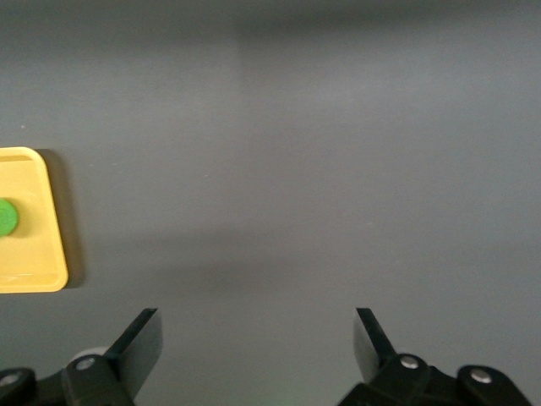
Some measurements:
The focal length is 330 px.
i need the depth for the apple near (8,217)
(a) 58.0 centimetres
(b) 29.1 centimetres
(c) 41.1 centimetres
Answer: (a) 58.0 centimetres
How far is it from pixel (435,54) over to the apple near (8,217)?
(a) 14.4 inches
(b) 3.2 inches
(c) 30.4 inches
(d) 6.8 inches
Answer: (c) 30.4 inches
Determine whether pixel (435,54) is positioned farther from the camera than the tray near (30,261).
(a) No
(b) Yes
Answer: (a) No
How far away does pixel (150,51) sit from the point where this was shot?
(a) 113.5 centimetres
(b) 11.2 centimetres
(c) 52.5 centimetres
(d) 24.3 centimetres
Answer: (c) 52.5 centimetres
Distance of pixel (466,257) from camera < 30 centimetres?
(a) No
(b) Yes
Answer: (a) No
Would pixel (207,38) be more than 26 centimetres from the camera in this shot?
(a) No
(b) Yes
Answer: (b) Yes
